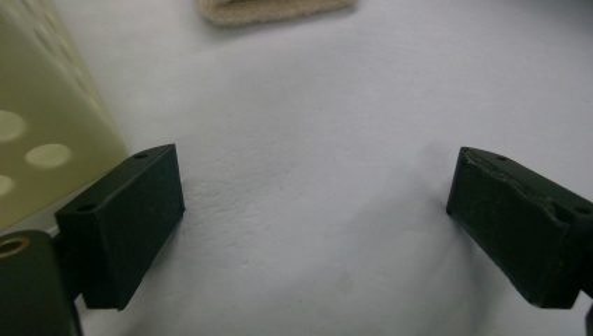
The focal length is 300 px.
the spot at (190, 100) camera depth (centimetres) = 11.8
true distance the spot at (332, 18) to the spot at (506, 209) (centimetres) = 10.9
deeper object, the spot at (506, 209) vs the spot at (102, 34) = spot at (102, 34)
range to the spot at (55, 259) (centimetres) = 5.4
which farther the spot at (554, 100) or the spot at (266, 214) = spot at (554, 100)
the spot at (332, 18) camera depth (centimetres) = 13.8
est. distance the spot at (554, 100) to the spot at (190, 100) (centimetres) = 14.7
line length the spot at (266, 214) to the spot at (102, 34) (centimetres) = 10.9
